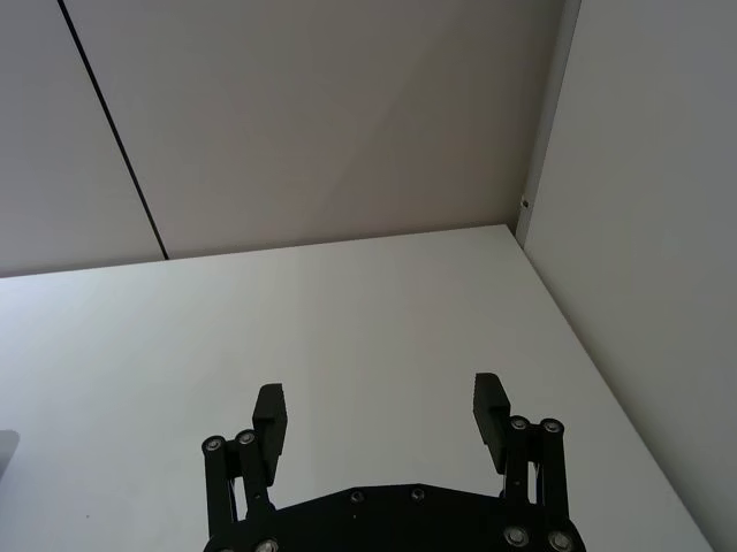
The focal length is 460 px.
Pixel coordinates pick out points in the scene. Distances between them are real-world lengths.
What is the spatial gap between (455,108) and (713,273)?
279 mm

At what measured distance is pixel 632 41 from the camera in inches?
12.86

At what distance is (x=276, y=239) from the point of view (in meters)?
0.549

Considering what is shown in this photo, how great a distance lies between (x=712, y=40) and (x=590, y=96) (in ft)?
0.377

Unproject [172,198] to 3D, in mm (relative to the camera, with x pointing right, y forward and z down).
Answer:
(-213, 496, -86)

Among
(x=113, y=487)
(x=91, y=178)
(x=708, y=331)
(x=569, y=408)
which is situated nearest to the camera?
(x=708, y=331)

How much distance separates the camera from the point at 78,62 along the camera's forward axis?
397mm

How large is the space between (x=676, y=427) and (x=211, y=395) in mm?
370

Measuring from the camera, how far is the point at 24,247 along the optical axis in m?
0.514

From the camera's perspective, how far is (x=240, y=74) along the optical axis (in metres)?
0.419

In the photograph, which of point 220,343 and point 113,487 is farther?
point 220,343

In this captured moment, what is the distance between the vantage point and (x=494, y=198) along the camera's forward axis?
54.3cm

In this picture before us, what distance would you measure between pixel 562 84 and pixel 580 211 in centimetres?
11.8

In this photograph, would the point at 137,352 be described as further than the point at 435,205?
No

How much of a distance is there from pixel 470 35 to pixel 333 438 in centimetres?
37.9

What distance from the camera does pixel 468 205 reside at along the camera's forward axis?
546 millimetres

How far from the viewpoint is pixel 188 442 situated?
14.35 inches

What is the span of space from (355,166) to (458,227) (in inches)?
6.20

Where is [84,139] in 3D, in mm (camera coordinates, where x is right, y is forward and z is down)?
(-277, 442, -135)

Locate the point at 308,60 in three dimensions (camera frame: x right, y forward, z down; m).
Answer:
(-0.053, 0.417, -0.200)

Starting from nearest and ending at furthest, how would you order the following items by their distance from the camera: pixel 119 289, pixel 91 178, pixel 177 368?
1. pixel 177 368
2. pixel 91 178
3. pixel 119 289

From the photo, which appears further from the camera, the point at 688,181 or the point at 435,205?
the point at 435,205

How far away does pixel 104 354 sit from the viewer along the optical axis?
43.5 centimetres
